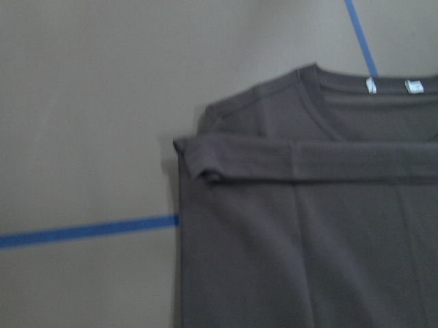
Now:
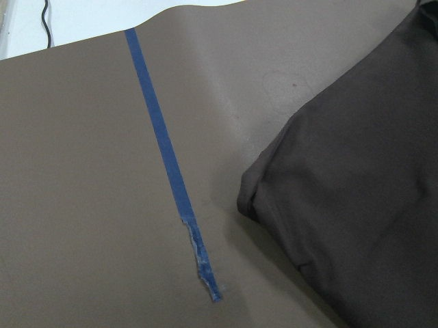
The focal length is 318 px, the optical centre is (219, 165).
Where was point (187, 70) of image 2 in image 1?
out of view
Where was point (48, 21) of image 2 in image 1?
out of view
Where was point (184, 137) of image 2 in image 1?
out of view
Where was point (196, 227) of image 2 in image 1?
out of view
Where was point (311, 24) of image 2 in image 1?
out of view
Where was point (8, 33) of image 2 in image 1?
out of view
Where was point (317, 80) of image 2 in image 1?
out of view
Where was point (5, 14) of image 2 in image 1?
out of view
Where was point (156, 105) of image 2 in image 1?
out of view
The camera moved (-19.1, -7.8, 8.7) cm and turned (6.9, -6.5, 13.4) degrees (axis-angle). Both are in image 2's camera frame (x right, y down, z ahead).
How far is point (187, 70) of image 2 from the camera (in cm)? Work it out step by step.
Match in image 1: out of view, so can't triangulate
Depth ≈ 28.5 cm
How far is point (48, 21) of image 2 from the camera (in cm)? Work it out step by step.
Match in image 1: out of view, so can't triangulate
Depth ≈ 46.3 cm
